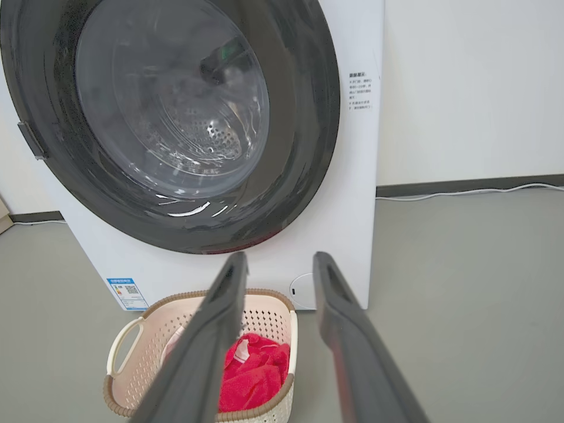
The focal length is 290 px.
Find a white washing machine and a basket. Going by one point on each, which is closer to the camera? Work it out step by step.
White washing machine: at (195, 101), depth ≈ 48.5 cm
Basket: at (268, 316), depth ≈ 59.4 cm
Compare the depths: 48.5 < 59.4
Closer: white washing machine
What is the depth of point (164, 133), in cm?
52.3
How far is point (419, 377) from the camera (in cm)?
51.8
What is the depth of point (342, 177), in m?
0.48
